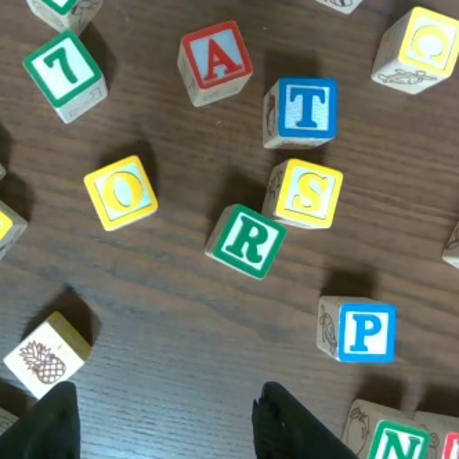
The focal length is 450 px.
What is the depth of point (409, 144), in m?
0.259
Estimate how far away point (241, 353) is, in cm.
25.9
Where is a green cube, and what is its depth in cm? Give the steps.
Location: (245, 242)
Edge pixels: (232, 268), (259, 213)
Apparent span = √((259 - 232)² + (268 - 213)²) = 61 px
Actual span ≈ 3.1 cm
Depth = focal length · actual span / apparent span = 450 · 3.1 / 61 = 22.9 cm
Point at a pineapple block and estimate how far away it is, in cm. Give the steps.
Location: (51, 354)
Edge pixels: (28, 334), (68, 377)
Apparent span = √((68 - 28)² + (377 - 334)²) = 59 px
Actual span ≈ 2.9 cm
Depth = focal length · actual span / apparent span = 450 · 2.9 / 59 = 22.1 cm
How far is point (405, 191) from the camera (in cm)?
26.0
